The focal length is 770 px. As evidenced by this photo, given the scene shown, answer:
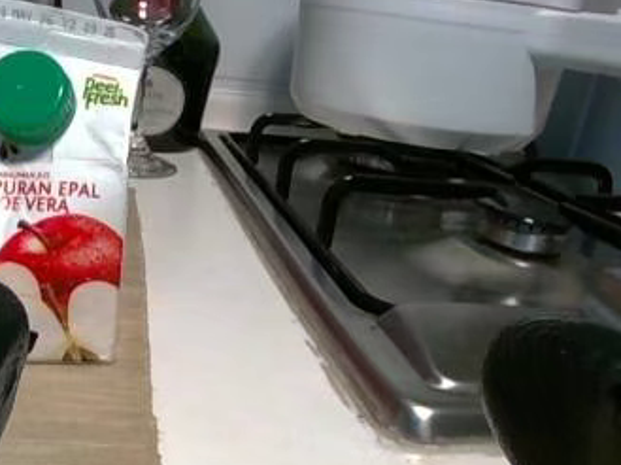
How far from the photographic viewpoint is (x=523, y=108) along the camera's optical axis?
49.8cm

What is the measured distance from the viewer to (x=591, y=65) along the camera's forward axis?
46.8 cm

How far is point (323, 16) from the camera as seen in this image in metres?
0.507

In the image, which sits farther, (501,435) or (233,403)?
(233,403)

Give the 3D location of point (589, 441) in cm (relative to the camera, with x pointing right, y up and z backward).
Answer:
(2.9, -2.2, -8.3)

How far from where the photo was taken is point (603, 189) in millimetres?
531

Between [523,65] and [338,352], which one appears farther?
[523,65]

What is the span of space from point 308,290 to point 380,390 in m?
0.084

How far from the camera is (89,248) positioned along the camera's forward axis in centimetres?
22.8

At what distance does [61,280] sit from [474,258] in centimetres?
22.4

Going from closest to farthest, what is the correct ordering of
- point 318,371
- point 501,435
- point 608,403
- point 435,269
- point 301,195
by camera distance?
point 608,403, point 501,435, point 318,371, point 435,269, point 301,195

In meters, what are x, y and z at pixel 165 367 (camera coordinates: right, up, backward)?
(-0.050, -0.046, -0.253)

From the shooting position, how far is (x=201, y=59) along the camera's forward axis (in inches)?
22.55

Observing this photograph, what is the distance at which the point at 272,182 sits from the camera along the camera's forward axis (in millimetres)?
489

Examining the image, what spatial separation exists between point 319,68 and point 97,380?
0.329 m

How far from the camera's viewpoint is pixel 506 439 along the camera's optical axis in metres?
0.102

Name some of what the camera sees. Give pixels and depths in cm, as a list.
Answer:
- carton (31, 186): 22.5 cm
